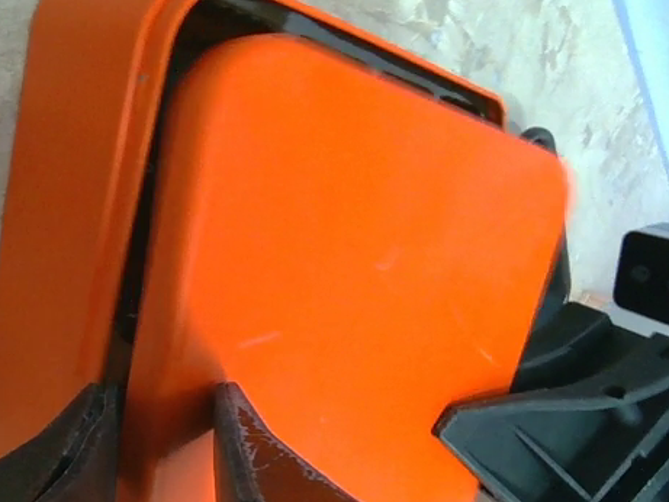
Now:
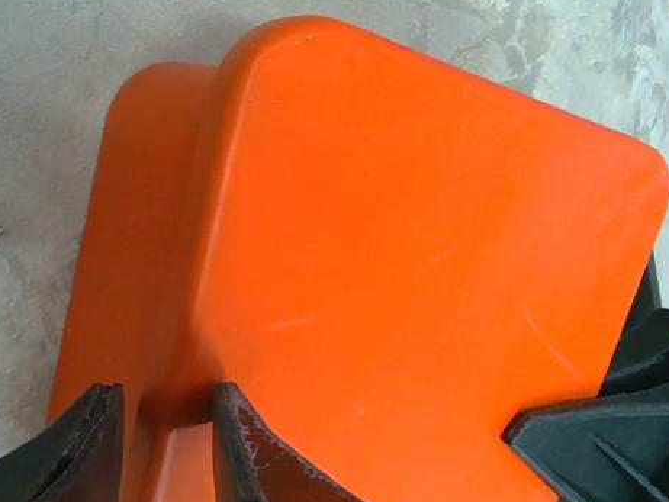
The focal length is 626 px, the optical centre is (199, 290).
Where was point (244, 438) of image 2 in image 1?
on the gripper
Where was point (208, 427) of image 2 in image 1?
moved
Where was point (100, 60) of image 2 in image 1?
out of view
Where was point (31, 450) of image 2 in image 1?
on the gripper
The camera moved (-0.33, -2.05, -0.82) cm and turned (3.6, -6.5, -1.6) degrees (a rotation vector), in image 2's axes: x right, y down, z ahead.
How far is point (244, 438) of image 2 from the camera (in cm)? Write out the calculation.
In image 1: it moves with the camera, so can't triangulate
Estimated depth ≈ 10.5 cm
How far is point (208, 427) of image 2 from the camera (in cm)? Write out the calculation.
In image 1: it moved, so can't triangulate
Estimated depth ≈ 14.6 cm
